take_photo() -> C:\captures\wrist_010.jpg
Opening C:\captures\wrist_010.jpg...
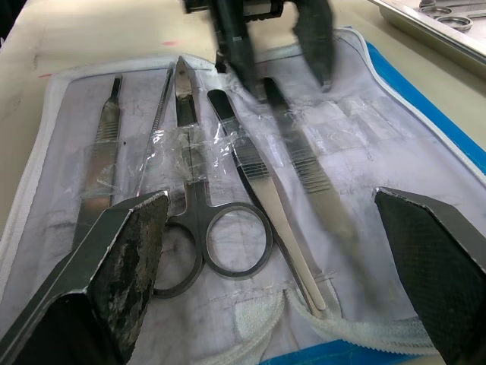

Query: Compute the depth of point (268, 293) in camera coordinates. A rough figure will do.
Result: About 88 millimeters
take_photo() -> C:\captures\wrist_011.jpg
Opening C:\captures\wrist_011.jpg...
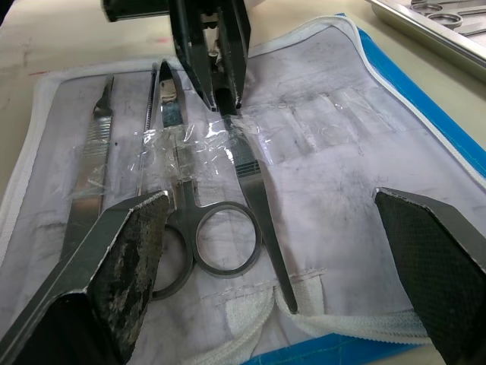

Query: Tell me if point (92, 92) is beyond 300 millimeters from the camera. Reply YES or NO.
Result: NO
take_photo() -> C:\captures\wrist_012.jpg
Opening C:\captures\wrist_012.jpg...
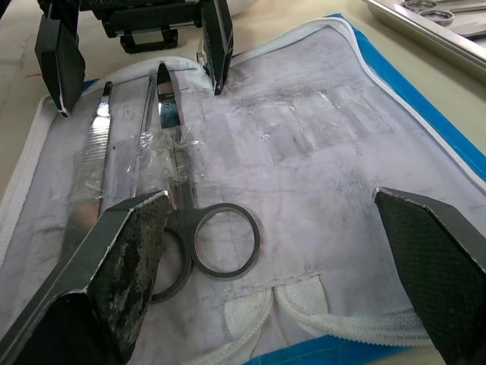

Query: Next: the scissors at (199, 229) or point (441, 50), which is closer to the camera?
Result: The scissors at (199, 229)
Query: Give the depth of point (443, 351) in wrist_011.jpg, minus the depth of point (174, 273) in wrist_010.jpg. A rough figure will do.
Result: -30 millimeters
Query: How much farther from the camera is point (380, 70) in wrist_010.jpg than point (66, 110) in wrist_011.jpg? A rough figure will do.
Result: 23 millimeters
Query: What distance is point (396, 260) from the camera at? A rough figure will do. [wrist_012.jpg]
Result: About 84 millimeters
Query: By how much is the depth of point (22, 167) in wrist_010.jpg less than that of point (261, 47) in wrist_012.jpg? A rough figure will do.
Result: 48 millimeters
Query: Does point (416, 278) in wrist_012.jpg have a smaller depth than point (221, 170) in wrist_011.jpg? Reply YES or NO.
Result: YES
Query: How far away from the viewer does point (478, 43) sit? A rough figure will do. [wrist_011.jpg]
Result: About 164 millimeters
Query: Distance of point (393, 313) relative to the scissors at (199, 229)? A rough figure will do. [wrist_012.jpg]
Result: About 62 millimeters
